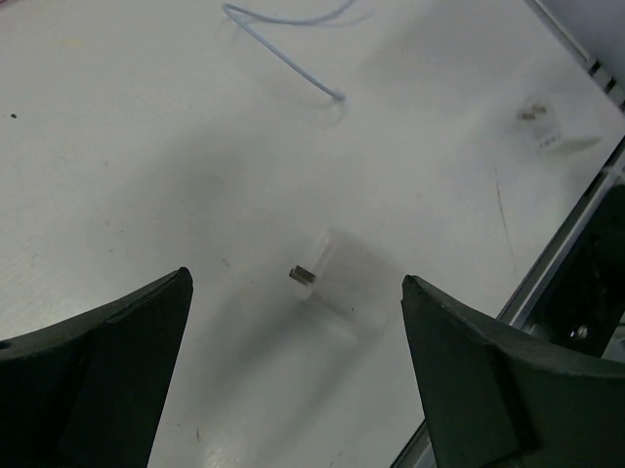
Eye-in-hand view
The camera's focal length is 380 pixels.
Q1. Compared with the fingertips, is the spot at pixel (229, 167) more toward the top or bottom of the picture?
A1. Top.

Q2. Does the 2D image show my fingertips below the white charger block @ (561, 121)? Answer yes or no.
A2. Yes.

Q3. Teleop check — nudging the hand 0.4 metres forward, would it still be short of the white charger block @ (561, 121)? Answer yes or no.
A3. No.

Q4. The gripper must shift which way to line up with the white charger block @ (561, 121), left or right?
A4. Right.

